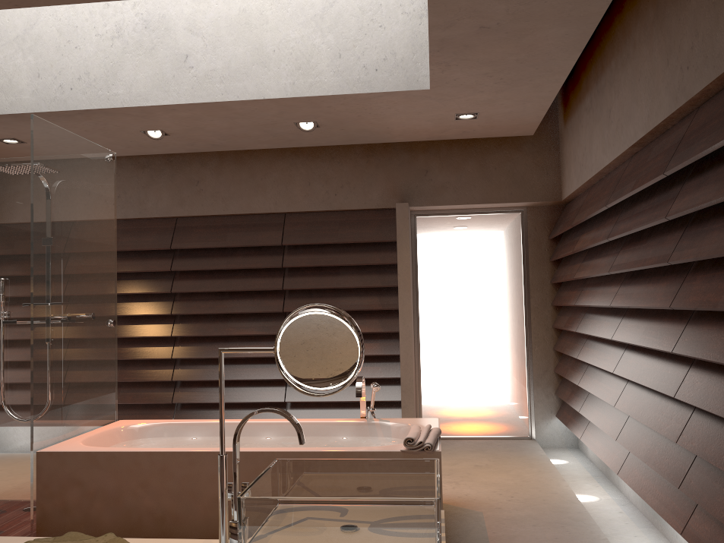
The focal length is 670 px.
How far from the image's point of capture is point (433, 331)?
5.91 m

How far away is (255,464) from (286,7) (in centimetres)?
280

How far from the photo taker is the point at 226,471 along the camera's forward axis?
1384 mm

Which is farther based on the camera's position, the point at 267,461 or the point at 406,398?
the point at 406,398

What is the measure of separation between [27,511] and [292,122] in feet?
9.91

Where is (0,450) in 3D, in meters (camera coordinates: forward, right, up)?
(4.30, -2.31, -1.14)

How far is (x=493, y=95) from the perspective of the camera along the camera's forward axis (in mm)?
4293

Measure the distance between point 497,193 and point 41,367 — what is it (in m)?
3.70

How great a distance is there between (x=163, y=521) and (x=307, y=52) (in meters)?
2.83

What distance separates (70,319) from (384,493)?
8.77ft

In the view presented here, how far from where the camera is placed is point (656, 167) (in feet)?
10.1

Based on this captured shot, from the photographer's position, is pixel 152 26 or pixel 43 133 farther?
pixel 152 26

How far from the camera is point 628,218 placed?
357 centimetres

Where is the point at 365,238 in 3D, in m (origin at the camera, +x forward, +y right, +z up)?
(5.66, 0.03, 0.28)

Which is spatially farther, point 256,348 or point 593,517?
point 593,517

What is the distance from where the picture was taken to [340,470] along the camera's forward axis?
1.67 metres

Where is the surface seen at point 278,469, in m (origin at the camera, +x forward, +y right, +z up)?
(1.68, -0.21, -0.50)

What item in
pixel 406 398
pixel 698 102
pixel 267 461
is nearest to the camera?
pixel 698 102

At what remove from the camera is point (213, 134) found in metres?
5.10

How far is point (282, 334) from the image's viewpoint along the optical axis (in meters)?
1.33

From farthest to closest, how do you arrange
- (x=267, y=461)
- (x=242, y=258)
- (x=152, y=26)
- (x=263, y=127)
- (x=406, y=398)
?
(x=242, y=258), (x=406, y=398), (x=263, y=127), (x=152, y=26), (x=267, y=461)

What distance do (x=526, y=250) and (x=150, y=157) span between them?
11.1 feet

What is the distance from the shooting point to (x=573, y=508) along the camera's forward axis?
12.6 feet
